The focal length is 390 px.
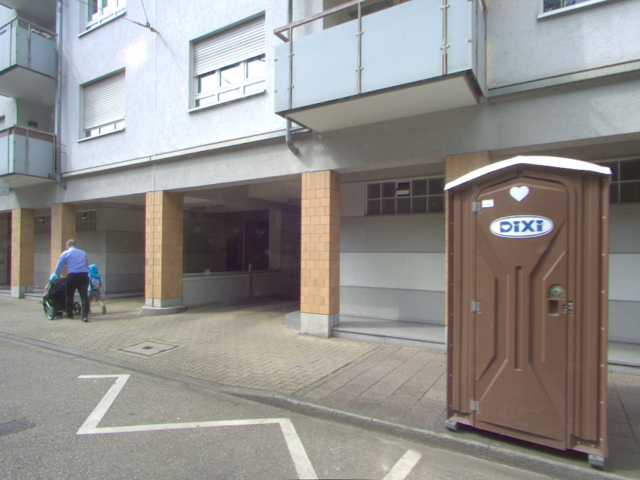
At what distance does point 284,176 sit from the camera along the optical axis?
742 centimetres

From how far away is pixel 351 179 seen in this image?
26.5 feet

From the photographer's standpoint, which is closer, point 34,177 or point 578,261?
point 578,261

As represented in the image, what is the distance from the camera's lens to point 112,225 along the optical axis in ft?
42.2

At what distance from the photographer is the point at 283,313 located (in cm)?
891

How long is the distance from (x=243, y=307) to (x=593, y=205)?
27.5 ft

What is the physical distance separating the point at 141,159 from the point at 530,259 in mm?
8994

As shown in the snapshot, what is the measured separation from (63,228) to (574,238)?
1276 cm

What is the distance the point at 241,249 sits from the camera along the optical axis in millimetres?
18145

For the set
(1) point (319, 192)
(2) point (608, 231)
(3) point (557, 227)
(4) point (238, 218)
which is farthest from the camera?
(4) point (238, 218)

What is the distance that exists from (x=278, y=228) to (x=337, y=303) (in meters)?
6.57

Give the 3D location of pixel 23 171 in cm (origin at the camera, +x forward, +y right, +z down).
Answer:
(1095, -812, -180)

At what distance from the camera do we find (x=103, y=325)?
8.14 metres

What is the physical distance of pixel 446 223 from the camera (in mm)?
7028

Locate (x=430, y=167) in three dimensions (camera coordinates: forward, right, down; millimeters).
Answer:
(7221, 2038, -1289)

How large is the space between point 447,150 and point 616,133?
2014mm

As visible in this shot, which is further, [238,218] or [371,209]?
[238,218]

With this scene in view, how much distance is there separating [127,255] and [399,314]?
32.5 ft

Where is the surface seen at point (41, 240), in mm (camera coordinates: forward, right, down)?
(14971, -10470, 23)

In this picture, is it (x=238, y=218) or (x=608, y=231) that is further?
(x=238, y=218)

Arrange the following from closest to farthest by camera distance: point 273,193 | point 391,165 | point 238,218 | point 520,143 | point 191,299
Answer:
point 520,143 → point 391,165 → point 191,299 → point 273,193 → point 238,218

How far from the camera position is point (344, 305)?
8.05m

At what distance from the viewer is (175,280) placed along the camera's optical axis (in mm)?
9437
